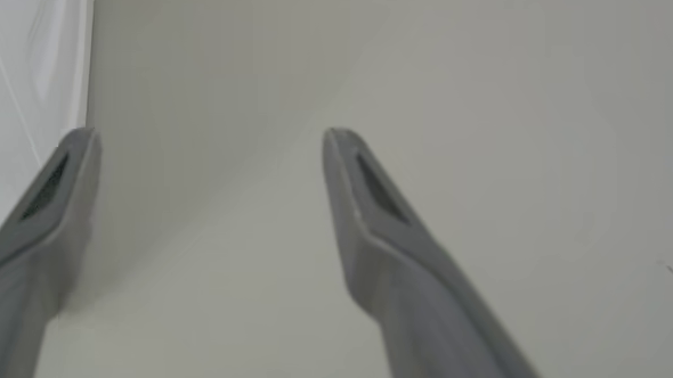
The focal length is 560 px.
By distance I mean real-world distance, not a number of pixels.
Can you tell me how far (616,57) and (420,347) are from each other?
773 mm

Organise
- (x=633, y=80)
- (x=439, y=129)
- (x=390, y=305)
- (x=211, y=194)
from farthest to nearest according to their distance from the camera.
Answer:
(x=633, y=80) → (x=439, y=129) → (x=211, y=194) → (x=390, y=305)

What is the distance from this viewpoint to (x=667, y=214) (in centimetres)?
63.0

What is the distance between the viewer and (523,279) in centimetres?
56.6

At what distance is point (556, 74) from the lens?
728 mm

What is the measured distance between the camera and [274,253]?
0.542 metres

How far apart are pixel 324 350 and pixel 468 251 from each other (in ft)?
0.553

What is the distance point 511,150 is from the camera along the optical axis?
0.652m

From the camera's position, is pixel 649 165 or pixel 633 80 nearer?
pixel 649 165

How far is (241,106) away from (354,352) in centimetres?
29.1

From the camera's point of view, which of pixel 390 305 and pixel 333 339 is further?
pixel 333 339

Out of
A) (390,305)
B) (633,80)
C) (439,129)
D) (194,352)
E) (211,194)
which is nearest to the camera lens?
(390,305)

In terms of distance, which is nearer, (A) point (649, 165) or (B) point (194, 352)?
(B) point (194, 352)

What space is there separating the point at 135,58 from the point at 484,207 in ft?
1.414

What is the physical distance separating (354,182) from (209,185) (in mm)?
491

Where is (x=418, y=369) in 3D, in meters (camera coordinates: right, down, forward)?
(0.010, 0.023, 0.079)

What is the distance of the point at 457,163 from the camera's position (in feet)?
2.070

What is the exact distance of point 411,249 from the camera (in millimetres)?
90

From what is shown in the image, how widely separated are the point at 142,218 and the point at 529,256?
366 mm

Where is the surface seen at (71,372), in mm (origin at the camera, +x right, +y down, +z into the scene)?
(-217, 155, 450)

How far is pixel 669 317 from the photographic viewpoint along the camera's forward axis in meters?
0.566

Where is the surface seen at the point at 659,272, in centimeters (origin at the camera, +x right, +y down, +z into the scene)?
(28.4, 7.2, 59.1)

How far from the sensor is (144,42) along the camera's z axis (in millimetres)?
679
